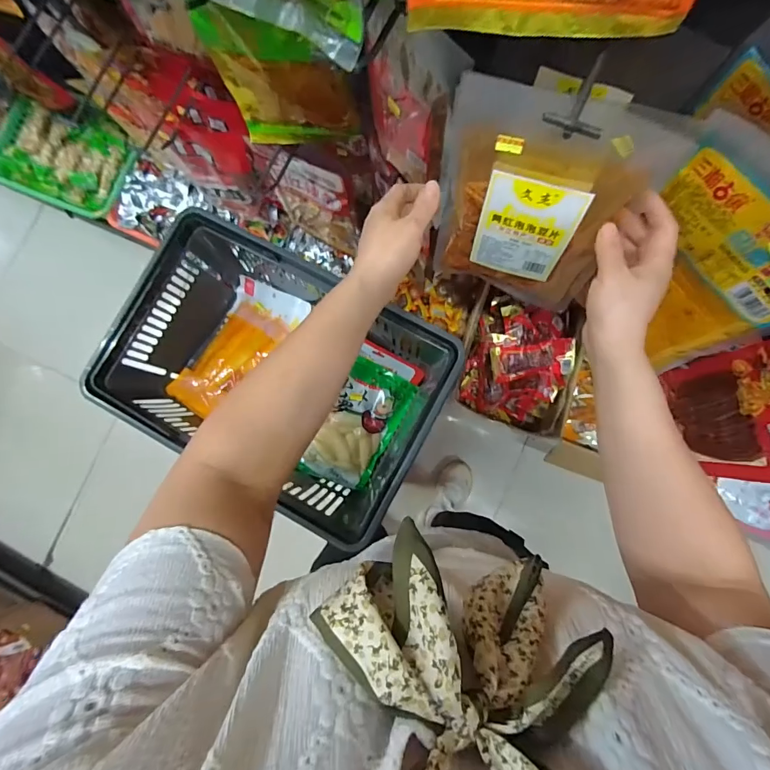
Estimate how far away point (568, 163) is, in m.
0.397
